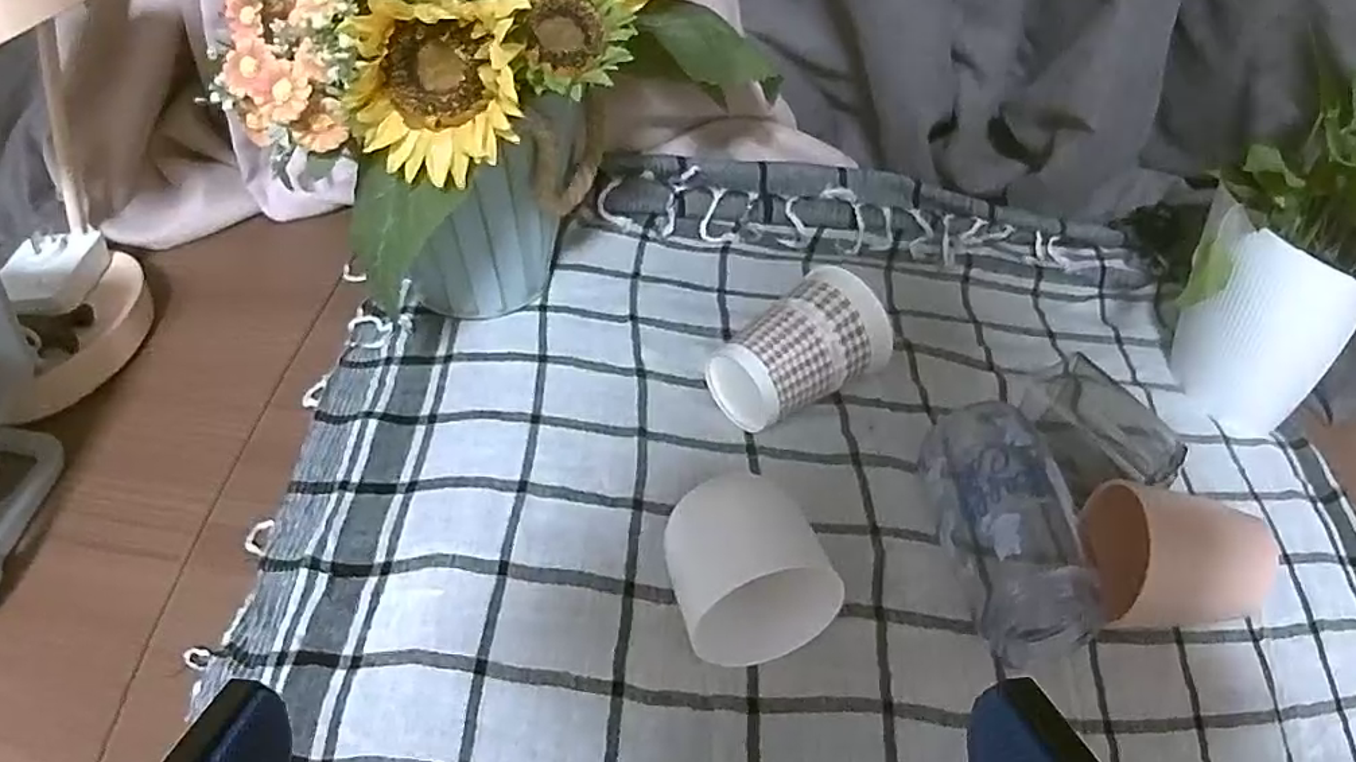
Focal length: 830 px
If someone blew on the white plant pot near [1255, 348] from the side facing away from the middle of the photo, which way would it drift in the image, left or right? left
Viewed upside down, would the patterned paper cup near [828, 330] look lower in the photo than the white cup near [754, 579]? yes
